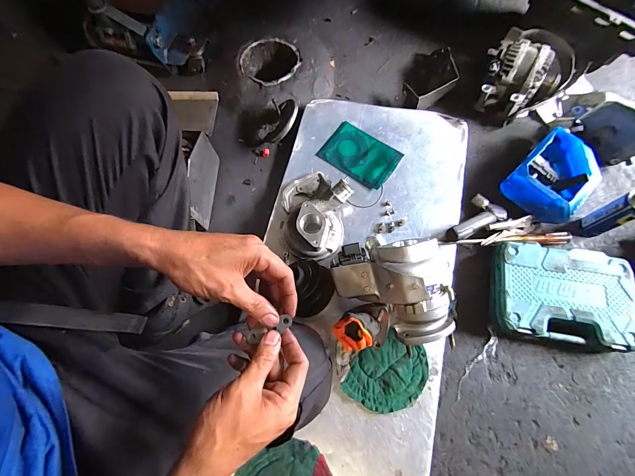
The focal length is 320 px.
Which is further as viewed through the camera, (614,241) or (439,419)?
(614,241)

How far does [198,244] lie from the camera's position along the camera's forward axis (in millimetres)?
301

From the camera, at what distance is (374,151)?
31.30 inches

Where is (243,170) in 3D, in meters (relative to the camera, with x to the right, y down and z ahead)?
(-0.192, -0.176, 0.836)

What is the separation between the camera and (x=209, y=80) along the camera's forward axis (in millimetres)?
935

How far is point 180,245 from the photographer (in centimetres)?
29.5

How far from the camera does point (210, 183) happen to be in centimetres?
81.2

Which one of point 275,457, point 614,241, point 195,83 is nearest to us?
point 275,457

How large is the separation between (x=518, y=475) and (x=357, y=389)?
1.092ft

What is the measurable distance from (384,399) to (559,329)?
14.97 inches

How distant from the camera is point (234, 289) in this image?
30.8 centimetres

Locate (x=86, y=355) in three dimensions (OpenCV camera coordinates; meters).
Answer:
(-0.271, 0.138, 0.379)

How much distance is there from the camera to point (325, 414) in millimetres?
609

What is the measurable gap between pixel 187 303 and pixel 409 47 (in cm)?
94.1

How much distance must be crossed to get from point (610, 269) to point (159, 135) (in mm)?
859

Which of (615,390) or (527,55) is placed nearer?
(615,390)

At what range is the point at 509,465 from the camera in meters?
0.592

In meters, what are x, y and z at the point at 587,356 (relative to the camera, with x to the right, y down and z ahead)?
(0.556, 0.245, 0.649)

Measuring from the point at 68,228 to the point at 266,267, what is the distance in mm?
175

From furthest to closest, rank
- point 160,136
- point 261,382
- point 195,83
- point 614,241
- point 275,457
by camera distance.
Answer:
point 195,83, point 614,241, point 275,457, point 160,136, point 261,382

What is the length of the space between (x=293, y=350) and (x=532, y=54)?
2.875 ft

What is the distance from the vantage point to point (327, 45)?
0.974 meters
